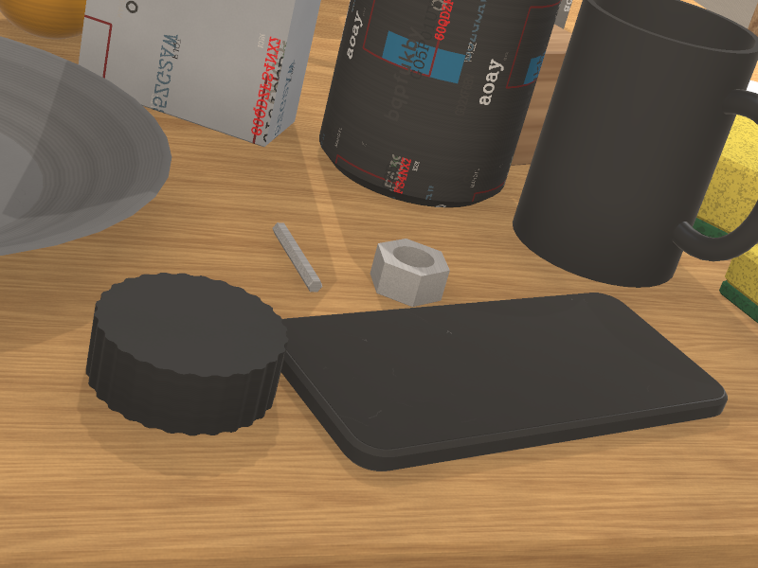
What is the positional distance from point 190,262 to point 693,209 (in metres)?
0.212

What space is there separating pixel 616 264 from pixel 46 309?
23.6 centimetres

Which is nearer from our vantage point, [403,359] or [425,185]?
[403,359]

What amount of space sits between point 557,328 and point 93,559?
20.8 centimetres

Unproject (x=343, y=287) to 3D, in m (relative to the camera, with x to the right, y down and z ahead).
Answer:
(-0.013, 0.001, 0.473)

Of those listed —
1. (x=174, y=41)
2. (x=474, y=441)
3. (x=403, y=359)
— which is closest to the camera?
(x=474, y=441)

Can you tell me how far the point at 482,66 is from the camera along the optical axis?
20.52 inches

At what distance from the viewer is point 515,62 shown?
20.79 inches

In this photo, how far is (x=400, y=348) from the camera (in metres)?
0.426

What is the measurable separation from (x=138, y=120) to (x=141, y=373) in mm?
173

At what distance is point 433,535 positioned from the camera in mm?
357

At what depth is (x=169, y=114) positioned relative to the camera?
0.577m

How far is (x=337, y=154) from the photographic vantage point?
0.557 meters

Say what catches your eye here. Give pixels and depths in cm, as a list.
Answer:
- phone (489, 378): 42.3 cm
- cap (185, 353): 36.9 cm

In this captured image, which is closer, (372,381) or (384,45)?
(372,381)

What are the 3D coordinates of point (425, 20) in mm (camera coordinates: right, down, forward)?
(19, -107, 512)

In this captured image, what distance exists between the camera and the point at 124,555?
0.322m

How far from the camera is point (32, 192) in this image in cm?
47.2
